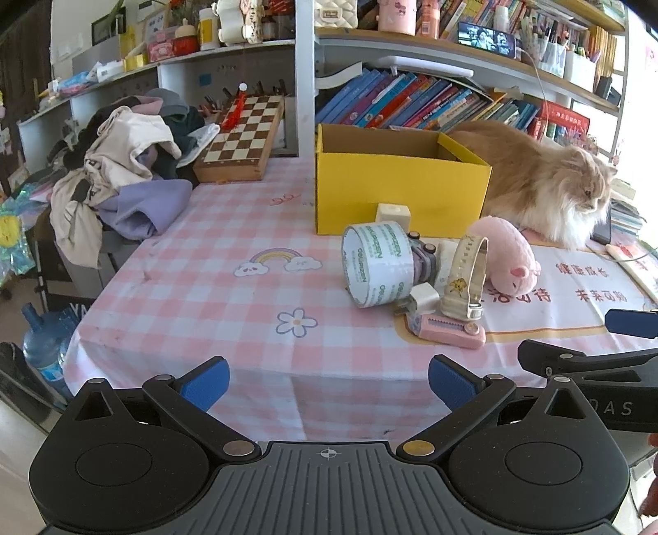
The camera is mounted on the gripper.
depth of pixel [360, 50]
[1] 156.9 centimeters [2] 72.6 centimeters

[2] 72.6 centimeters

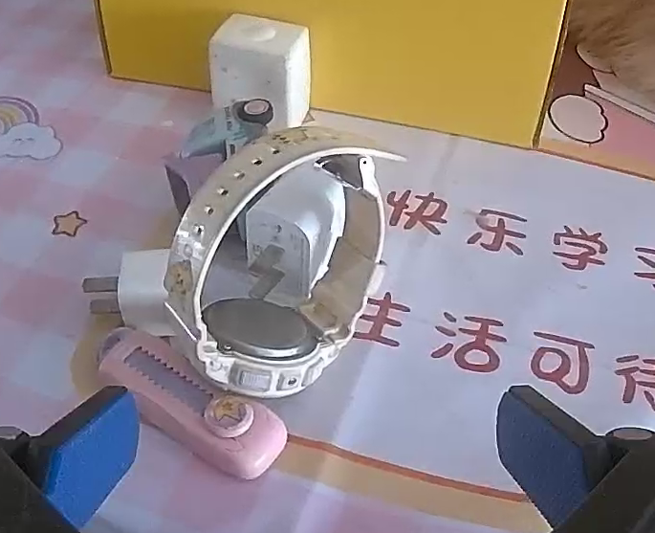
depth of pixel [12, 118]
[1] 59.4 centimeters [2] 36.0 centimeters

[2] 36.0 centimeters

